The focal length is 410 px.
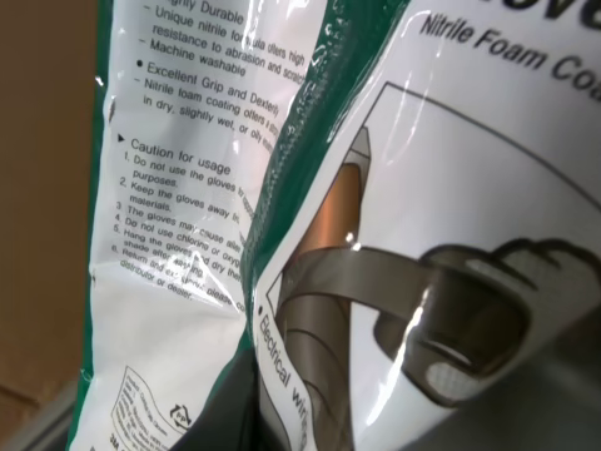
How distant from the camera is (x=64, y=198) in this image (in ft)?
1.010

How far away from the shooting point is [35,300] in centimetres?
32.4

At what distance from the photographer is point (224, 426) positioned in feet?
0.196

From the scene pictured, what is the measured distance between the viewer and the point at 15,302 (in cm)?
31.6

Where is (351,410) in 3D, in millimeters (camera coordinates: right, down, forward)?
(8, 28, 62)

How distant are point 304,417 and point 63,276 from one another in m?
0.329

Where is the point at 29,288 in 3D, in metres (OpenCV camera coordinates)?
(-0.221, 0.051, 0.318)

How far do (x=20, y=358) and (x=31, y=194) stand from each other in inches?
5.84

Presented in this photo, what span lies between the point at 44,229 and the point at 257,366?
301 mm

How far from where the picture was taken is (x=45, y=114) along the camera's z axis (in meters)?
0.284

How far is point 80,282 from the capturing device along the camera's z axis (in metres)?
0.336

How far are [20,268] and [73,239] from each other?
0.045m

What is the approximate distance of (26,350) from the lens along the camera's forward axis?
1.099ft

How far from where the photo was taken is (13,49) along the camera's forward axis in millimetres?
263

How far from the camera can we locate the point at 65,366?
357mm

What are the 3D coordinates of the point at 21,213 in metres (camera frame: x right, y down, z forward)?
(-0.212, -0.009, 0.297)
